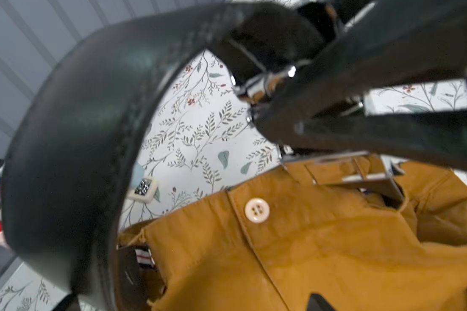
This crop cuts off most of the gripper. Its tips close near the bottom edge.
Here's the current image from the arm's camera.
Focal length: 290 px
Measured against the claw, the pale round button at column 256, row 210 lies right.
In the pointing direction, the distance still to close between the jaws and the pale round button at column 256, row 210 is 8.4 centimeters.
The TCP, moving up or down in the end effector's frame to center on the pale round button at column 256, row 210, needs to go 2.8 centimeters down.
